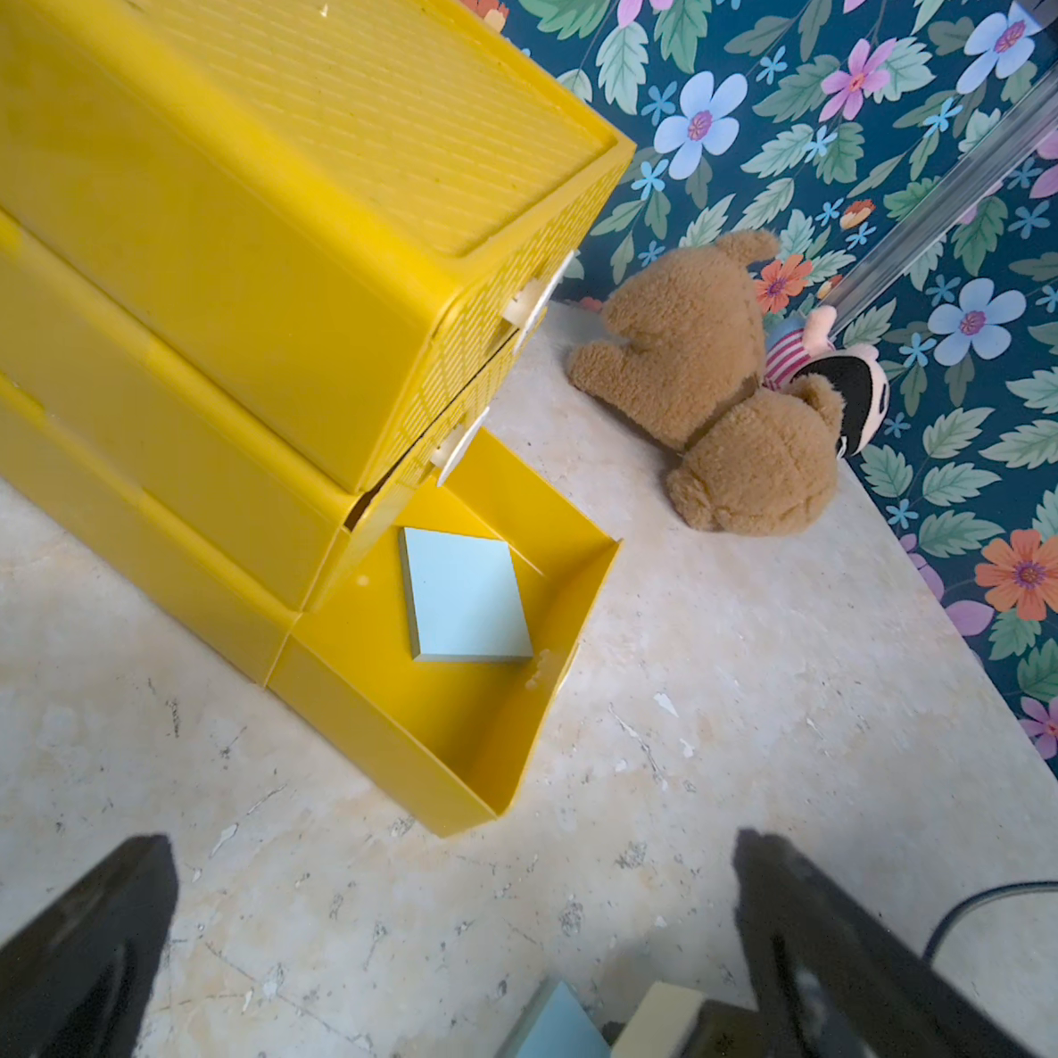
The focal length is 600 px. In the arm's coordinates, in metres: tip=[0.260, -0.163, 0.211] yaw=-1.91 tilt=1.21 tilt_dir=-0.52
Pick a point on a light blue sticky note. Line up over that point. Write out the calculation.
Light blue sticky note: at (459, 573)
Going straight down, the gripper lands at: (248, 982)
Error right in the picture ≈ 0.079 m
Error up in the picture ≈ 0.193 m
Picture right, in the arm's axes = (cos(yaw), sin(yaw)) = (cos(-1.91), sin(-1.91)) = (-0.333, -0.943)
Picture up, in the arm's axes = (-sin(yaw), cos(yaw)) = (0.943, -0.333)
Move = error right × picture right + error up × picture up = 0.079 × (-0.333, -0.943) + 0.193 × (0.943, -0.333) = (0.156, -0.139) m
Target = tip + move = (0.260, -0.163) + (0.156, -0.139) = (0.416, -0.302) m
Length of the move = √(0.156² + (-0.139)²) = 0.209 m
Lined up already (within 0.02 m)? 0.209 ≥ 0.02, so no
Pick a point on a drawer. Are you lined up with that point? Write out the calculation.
Drawer: at (328, 201)
Going straight down, the gripper lands at: (248, 982)
Error right in the picture ≈ -0.048 m (measured in the arm's xy plane; from this camera angle, the point appears right of the landing spot)
Error up in the picture ≈ 0.121 m
Picture right, in the arm's axes = (cos(yaw), sin(yaw)) = (cos(-1.91), sin(-1.91)) = (-0.333, -0.943)
Picture up, in the arm's axes = (-sin(yaw), cos(yaw)) = (0.943, -0.333)
Move = error right × picture right + error up × picture up = -0.048 × (-0.333, -0.943) + 0.121 × (0.943, -0.333) = (0.130, 0.005) m
Target = tip + move = (0.260, -0.163) + (0.130, 0.005) = (0.390, -0.158) m
Length of the move = √(0.130² + 0.005²) = 0.130 m
Lined up (within 0.02 m)? 0.130 ≥ 0.02, so no
